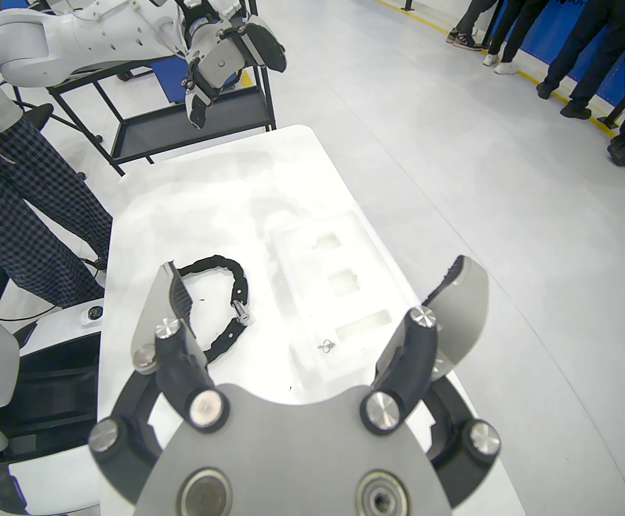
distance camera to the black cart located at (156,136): 109 centimeters.
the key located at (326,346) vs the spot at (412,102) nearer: The key located at (326,346).
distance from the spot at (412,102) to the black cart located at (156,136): 188 centimeters.
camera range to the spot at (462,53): 229 centimeters.
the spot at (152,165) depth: 68 centimeters.
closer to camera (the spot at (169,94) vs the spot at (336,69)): The spot at (169,94).
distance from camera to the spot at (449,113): 176 centimeters.
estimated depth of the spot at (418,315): 8 centimeters.
